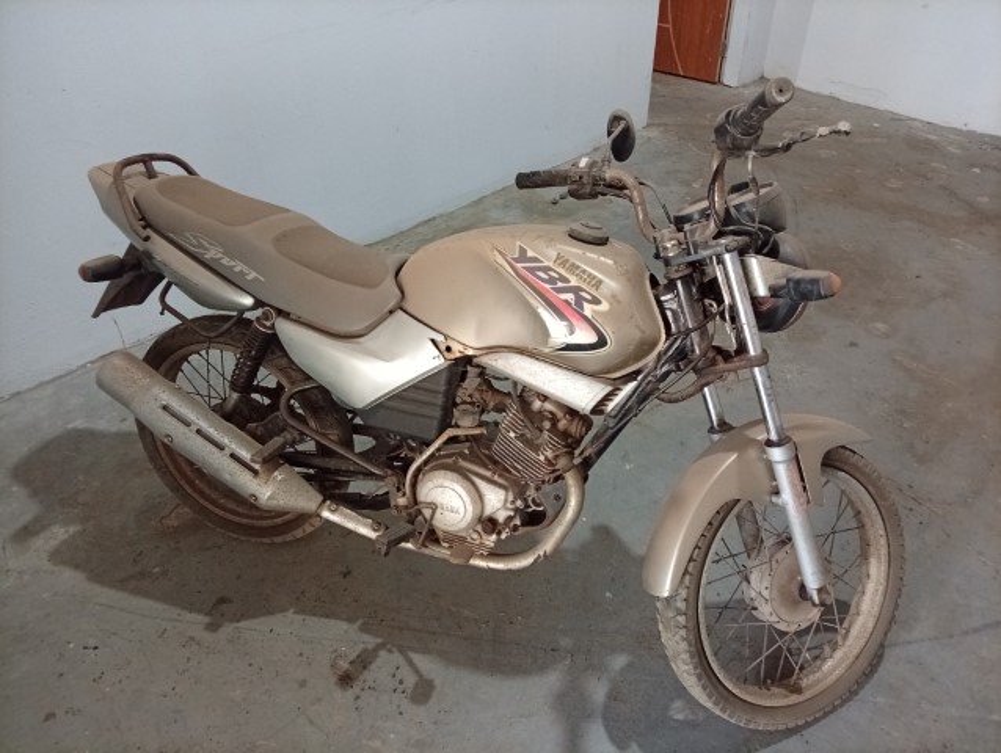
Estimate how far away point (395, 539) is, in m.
1.459
